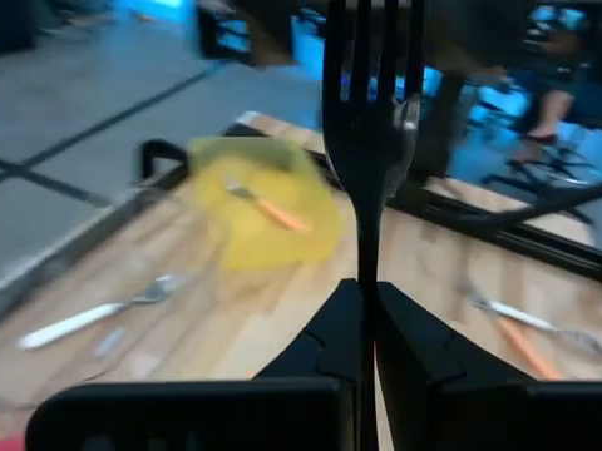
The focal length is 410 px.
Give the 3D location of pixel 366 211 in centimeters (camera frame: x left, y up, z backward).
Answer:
(-1.7, 0.4, -10.5)

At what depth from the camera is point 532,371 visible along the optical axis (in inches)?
19.27

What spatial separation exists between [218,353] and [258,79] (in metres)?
3.24

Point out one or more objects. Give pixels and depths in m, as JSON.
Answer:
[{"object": "orange-handled fork", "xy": [270, 206], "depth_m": 0.671}, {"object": "black fork", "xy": [366, 113], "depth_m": 0.099}]

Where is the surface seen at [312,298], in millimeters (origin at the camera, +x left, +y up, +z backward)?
(-17, -97, -536)

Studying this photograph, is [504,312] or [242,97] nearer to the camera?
[504,312]

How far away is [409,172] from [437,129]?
0.09 metres

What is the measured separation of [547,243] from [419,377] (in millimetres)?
757

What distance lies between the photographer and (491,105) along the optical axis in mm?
3400

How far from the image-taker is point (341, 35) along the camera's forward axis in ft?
0.31

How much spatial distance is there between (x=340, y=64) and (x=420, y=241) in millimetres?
605

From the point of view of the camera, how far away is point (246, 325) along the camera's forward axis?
49.0 centimetres

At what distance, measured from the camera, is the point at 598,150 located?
124.41 inches

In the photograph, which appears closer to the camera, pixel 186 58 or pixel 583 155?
pixel 583 155

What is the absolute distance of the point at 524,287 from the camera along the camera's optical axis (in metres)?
0.62

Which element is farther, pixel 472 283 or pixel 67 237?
pixel 472 283

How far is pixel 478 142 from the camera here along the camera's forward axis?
3109 millimetres

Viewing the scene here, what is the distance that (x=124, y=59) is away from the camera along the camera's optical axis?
10.511 ft
